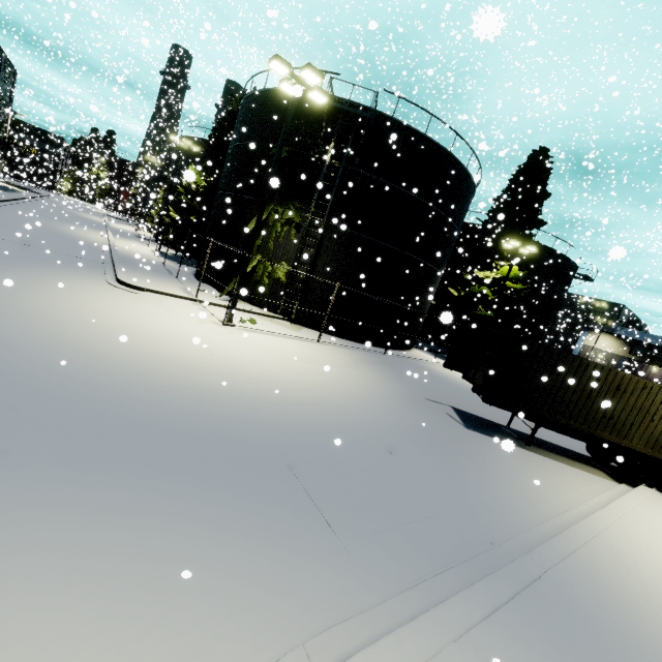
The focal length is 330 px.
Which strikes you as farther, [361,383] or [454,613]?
[361,383]

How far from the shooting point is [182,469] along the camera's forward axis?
5.22 meters

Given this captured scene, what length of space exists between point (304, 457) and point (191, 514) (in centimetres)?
260

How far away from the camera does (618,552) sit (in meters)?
6.72

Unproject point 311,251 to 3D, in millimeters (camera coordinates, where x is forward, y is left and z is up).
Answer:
(18734, 1083, 4479)

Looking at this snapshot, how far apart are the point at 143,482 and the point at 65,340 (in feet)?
17.7

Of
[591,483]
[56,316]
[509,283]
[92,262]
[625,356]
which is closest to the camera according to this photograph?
[56,316]

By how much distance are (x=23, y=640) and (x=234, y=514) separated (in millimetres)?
2296

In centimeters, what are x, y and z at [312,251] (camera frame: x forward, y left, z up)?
(1873, 102, 448)

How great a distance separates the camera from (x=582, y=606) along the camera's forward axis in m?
4.90

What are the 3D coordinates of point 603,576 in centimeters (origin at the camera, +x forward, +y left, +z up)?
(579, -477, -430)

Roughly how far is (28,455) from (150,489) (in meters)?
1.67

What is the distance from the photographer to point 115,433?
18.0ft

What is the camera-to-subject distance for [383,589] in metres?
4.36

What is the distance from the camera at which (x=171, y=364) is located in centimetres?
875

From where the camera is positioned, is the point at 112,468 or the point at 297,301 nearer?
the point at 112,468

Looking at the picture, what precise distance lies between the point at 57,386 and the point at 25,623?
4.44 m

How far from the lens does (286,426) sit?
25.1 feet

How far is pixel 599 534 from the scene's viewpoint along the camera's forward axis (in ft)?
23.6

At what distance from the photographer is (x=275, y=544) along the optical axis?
4449 mm

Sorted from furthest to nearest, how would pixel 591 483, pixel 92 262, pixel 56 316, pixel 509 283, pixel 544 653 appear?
pixel 509 283 > pixel 92 262 > pixel 591 483 > pixel 56 316 > pixel 544 653

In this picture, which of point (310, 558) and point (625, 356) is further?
point (625, 356)

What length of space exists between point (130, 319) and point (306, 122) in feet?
46.0
